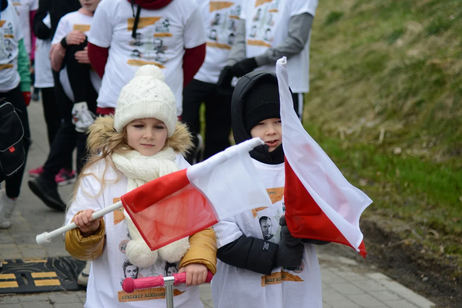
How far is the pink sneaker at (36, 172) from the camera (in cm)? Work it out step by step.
Edges: (28, 174), (43, 169)
Actual size parallel to the image plane ≈ 17.6 cm
Size in the image = √((43 - 28)² + (174 - 169)²) = 16 px
Focal length ≈ 1230 px
Depth = focal length · actual size / size in the image = 1230 · 17.6 / 16 = 1353.0 cm
